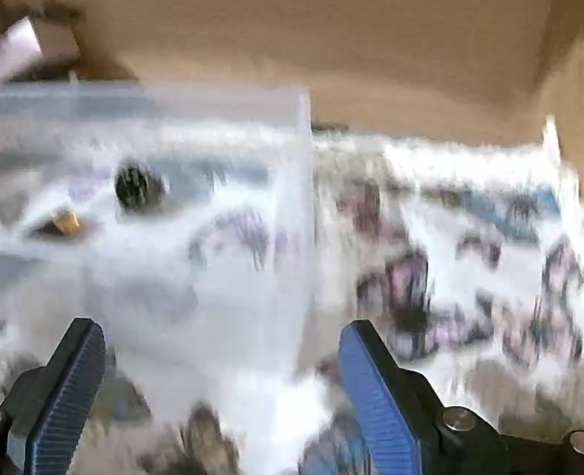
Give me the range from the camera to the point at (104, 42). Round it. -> approximately 15 inches
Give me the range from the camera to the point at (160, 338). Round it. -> approximately 8 inches
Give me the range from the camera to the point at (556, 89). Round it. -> approximately 13 inches
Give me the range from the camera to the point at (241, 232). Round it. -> approximately 11 inches
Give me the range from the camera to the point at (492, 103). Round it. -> approximately 15 inches
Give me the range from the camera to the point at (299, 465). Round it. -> approximately 7 inches
